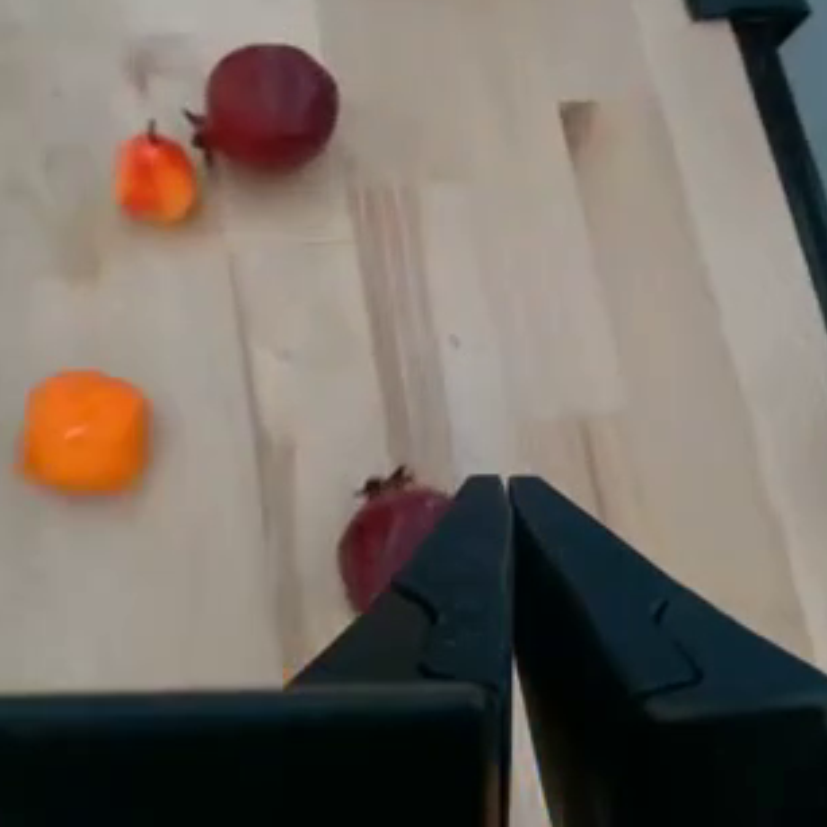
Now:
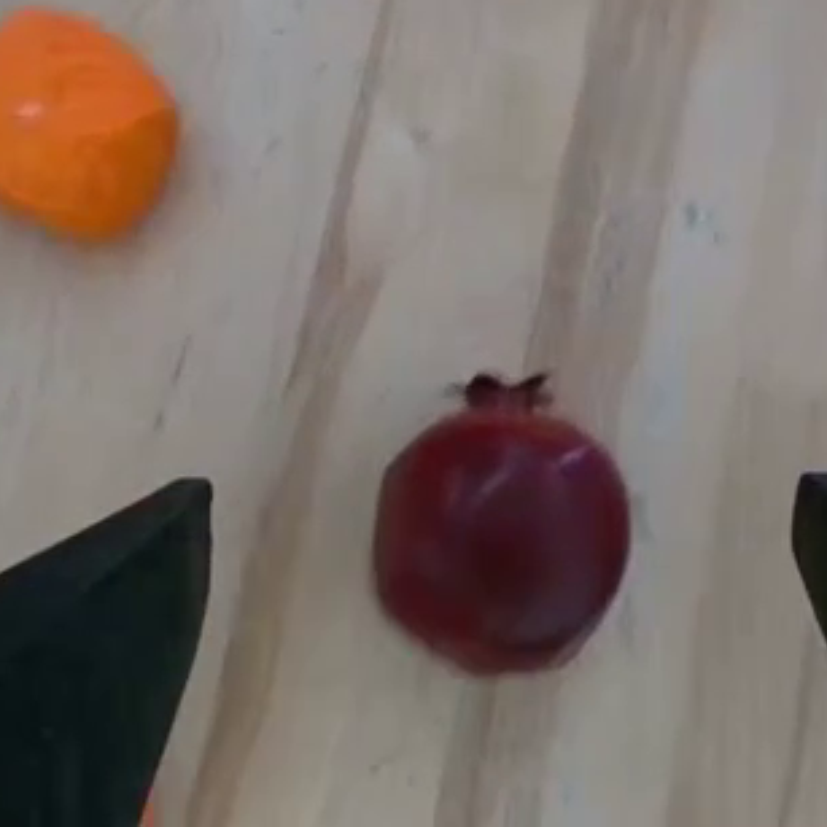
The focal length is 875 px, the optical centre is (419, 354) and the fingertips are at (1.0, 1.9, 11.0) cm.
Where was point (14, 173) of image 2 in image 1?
[79, 469]
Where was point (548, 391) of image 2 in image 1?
[408, 474]
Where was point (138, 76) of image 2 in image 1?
[123, 390]
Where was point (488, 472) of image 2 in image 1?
[389, 532]
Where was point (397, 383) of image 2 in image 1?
[325, 503]
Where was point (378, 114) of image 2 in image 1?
[255, 352]
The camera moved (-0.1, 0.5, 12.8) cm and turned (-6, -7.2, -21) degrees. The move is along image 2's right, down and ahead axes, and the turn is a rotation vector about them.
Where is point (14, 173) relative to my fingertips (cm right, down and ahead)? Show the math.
Match in image 1: (79, 469)
Lens distortion: small
With the camera's turn undone = (79, 469) rotated by (6, 7.2, 21) degrees = (197, 272)
Disparity in x = 197 − 14 = 183 px
Pixels from centre = 197 − 419 = -222 px
Depth = (focal length × move right − pixels from centre × move ahead) ÷ disparity = (875 × (-0.1) − (-222) × 12.8) ÷ 183 = (-87.5 − (-2841.6)) ÷ 183 = 2754.1 ÷ 183 = 15.0 cm
Right of the camera = (x − centre x) × depth ÷ focal length = (14 − 419) × 15.0 ÷ 875 = -6.9 cm
Down from the camera = (y − centre y) × depth ÷ focal length = (173 − 354) × 15.0 ÷ 875 = -3.1 cm
Offset = (right, down, depth) − fingertips = (-6.9, -3.1, 15.0) − (1.0, 1.9, 11.0) = (-7.9, -5.0, 4.0) cm
Would closing now pinch that exact spot? no
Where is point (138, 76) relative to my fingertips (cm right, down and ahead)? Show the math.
Match in image 1: (123, 390)
Lens distortion: small
With the camera's turn undone = (123, 390) rotated by (6, 7.2, 21) degrees = (260, 214)
Disparity in y = 214 − 76 = 138 px
Pixels from centre = 214 − 354 = -140 px
Depth = (focal length × move down − pixels from centre × move ahead) ÷ disparity = (875 × 0.5 − (-140) × 12.8) ÷ 138 = (437.5 − (-1792)) ÷ 138 = 2229.5 ÷ 138 = 16.2 cm
Right of the camera = (x − centre x) × depth ÷ focal length = (138 − 419) × 16.2 ÷ 875 = -5.2 cm
Down from the camera = (y − centre y) × depth ÷ focal length = (76 − 354) × 16.2 ÷ 875 = -5.1 cm
Offset = (right, down, depth) − fingertips = (-5.2, -5.1, 16.2) − (1.0, 1.9, 11.0) = (-6.2, -7.0, 5.2) cm
Would closing now pinch that exact spot? no
